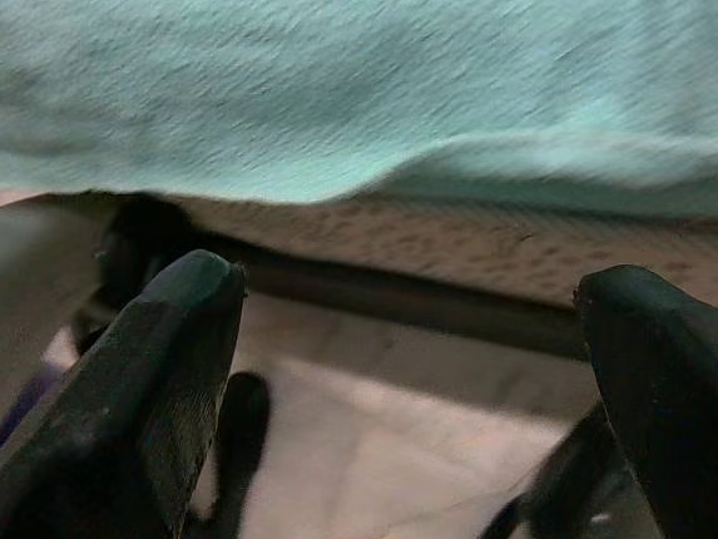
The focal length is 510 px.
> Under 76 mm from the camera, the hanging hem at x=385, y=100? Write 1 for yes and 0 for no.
0
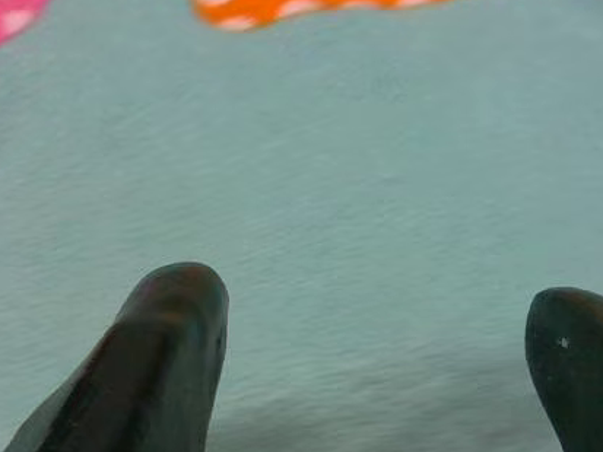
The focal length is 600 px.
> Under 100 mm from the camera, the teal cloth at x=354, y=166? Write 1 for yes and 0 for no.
0
